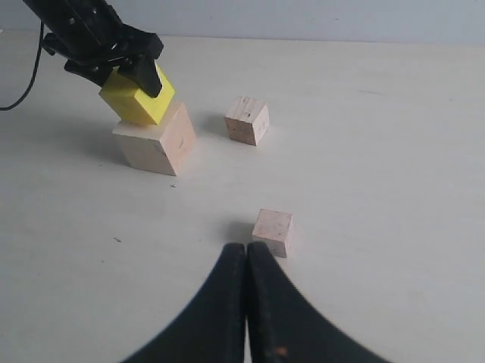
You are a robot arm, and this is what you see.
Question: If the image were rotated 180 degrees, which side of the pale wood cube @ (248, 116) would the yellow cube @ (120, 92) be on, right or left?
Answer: right

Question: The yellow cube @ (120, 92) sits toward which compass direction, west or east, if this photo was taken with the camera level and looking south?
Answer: east

